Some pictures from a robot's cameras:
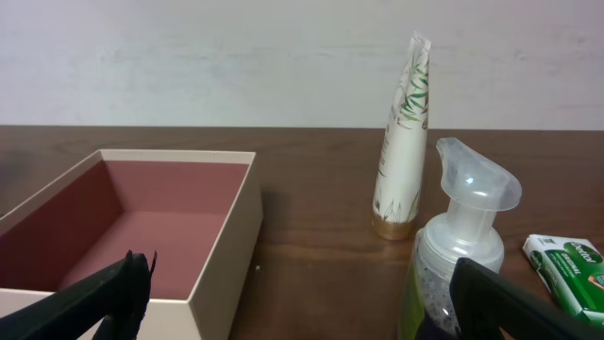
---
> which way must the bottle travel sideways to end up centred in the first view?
left
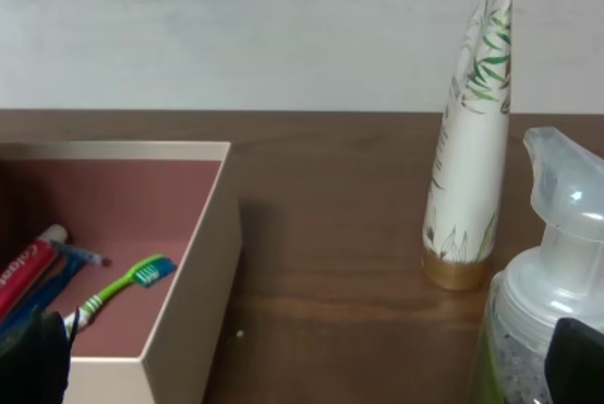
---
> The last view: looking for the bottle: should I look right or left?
right
